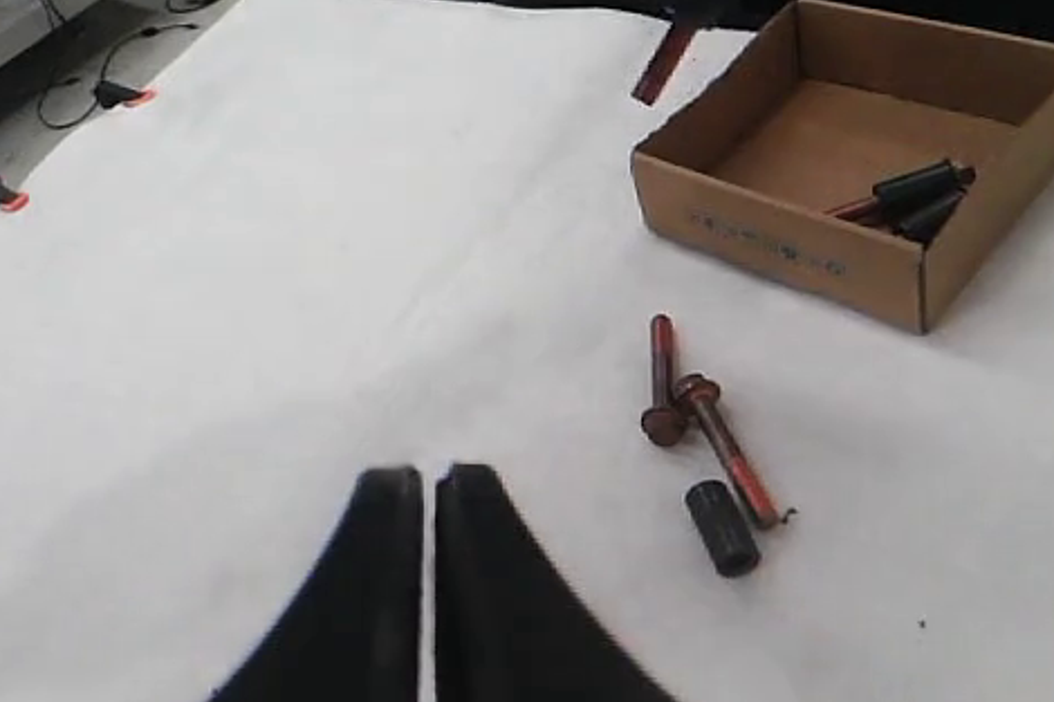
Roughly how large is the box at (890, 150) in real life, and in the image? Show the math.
Actual size ≈ 15.5 cm
Opposite edges: (712, 84), (1027, 202)
Apparent size = sqrt((1027 - 712)^2 + (202 - 84)^2) = 336 px
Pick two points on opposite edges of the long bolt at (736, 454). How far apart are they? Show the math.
Actual size ≈ 7.4 cm
Opposite edges: (686, 375), (778, 521)
Apparent size = sqrt((778 - 686)^2 + (521 - 375)^2) = 173 px
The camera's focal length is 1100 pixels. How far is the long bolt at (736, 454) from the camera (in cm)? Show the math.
Depth = focal length * actual size / apparent size = 1100 * 7.4 / 173 = 47.1 cm
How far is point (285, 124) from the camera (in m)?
0.762
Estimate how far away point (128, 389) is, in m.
0.604
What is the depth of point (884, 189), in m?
0.512
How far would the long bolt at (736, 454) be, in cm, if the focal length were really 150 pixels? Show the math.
Depth = focal length * actual size / apparent size = 150 * 7.4 / 173 = 6.4 cm
